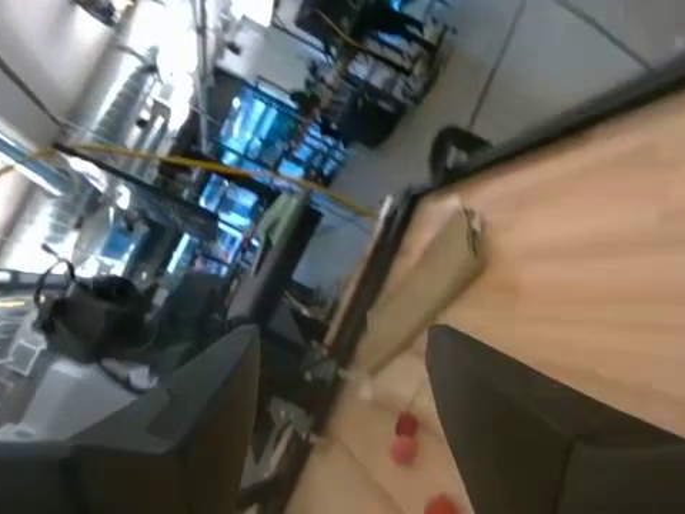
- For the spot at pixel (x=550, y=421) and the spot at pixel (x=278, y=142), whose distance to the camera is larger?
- The spot at pixel (x=278, y=142).
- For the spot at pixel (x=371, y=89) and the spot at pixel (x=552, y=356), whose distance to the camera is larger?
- The spot at pixel (x=371, y=89).
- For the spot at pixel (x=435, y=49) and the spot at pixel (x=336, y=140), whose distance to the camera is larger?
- The spot at pixel (x=336, y=140).
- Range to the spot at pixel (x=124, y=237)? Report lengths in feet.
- 15.0 ft.
